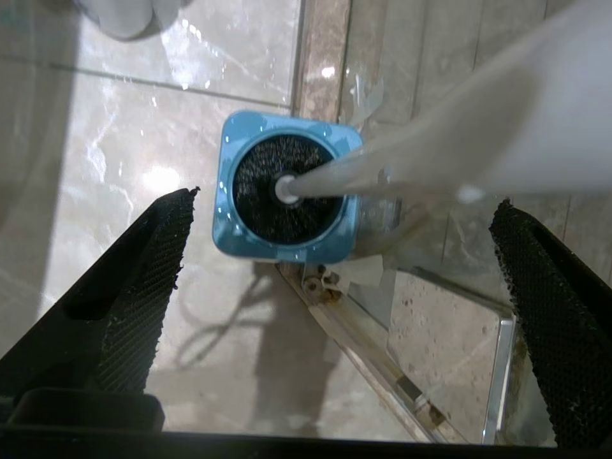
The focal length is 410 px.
Say the depth of the spot at 412,379.
[a] 24 centimeters
[b] 243 centimeters
[c] 112 centimeters
[d] 52 centimeters
[a] 24 centimeters

Say the depth of the spot at 50,142.
[a] 63 centimeters
[b] 41 centimeters
[c] 95 centimeters
[b] 41 centimeters

Say the depth of the spot at 188,296.
[a] 29 centimeters
[b] 46 centimeters
[c] 19 centimeters
[b] 46 centimeters

Say the depth of the spot at 348,43.
[a] 22 centimeters
[b] 41 centimeters
[b] 41 centimeters

